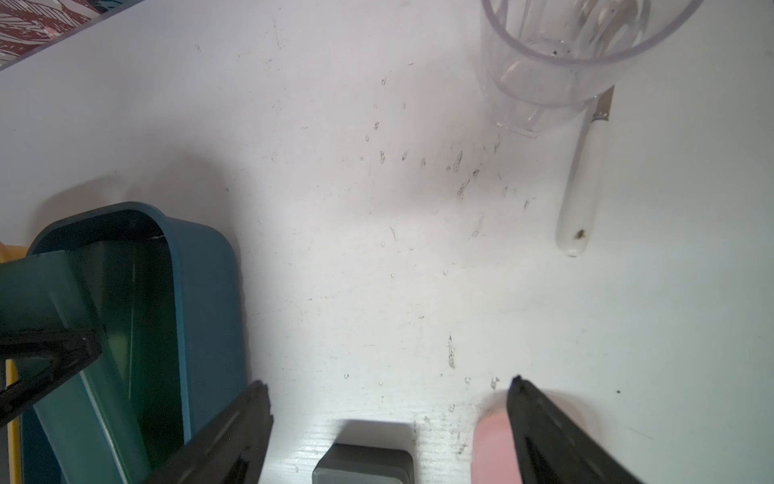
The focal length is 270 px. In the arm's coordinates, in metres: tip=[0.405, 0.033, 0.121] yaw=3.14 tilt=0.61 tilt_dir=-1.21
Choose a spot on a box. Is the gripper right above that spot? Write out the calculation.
Box: pixel (210, 272)
Going straight down, the gripper lands at: (423, 329)
Gap right in the picture ≈ -0.157 m
Gap up in the picture ≈ 0.038 m
Picture right, in the arm's axes = (cos(yaw), sin(yaw)) = (cos(3.14), sin(3.14)) = (-1.000, 0.002)
Picture up, in the arm's axes = (-sin(yaw), cos(yaw)) = (-0.002, -1.000)
Move = gap right × picture right + gap up × picture up = -0.157 × (-1.000, 0.002) + 0.038 × (-0.002, -1.000) = (0.157, -0.038) m
Target = tip + move = (0.405, 0.033) + (0.157, -0.038) = (0.562, -0.005) m
Distance to move = √(0.157² + (-0.038)²) = 0.162 m
Lined up (within 0.02 m)? 0.162 ≥ 0.02, so no
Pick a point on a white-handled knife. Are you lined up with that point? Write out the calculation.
White-handled knife: pixel (581, 188)
Going straight down, the gripper lands at: (423, 329)
Gap right in the picture ≈ 0.105 m
Gap up in the picture ≈ 0.091 m
Picture right, in the arm's axes = (cos(yaw), sin(yaw)) = (cos(3.14), sin(3.14)) = (-1.000, 0.002)
Picture up, in the arm's axes = (-sin(yaw), cos(yaw)) = (-0.002, -1.000)
Move = gap right × picture right + gap up × picture up = 0.105 × (-1.000, 0.002) + 0.091 × (-0.002, -1.000) = (-0.105, -0.091) m
Target = tip + move = (0.405, 0.033) + (-0.105, -0.091) = (0.300, -0.058) m
Distance to move = √((-0.105)² + (-0.091)²) = 0.139 m
Lined up (within 0.02 m)? 0.139 ≥ 0.02, so no
